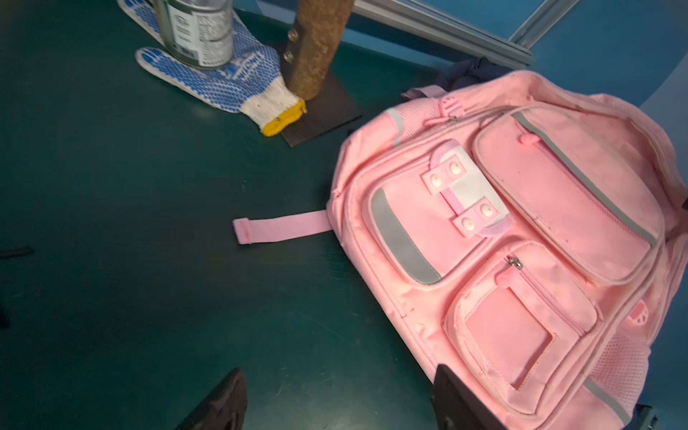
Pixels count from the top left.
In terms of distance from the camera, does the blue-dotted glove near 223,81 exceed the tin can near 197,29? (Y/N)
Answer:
Y
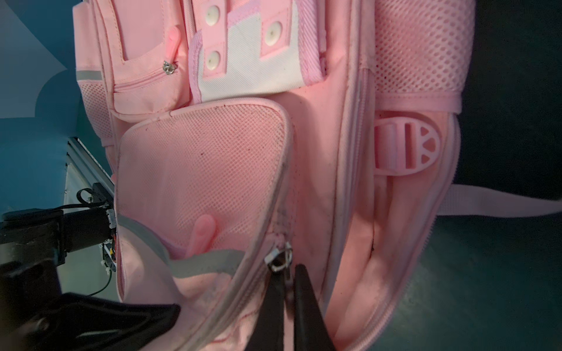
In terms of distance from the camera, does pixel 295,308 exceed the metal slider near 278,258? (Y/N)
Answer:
N
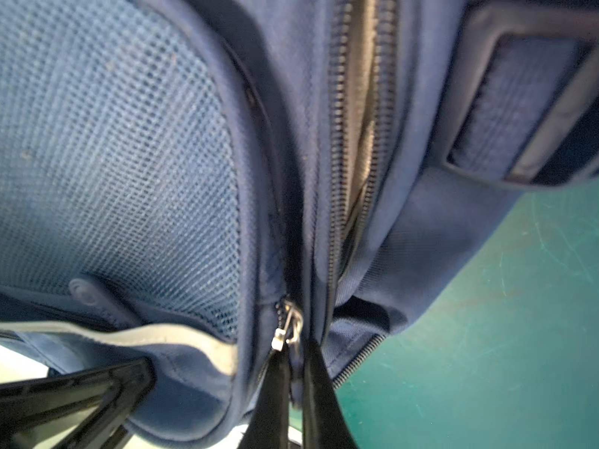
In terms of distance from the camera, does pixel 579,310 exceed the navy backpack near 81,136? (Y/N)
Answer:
Y
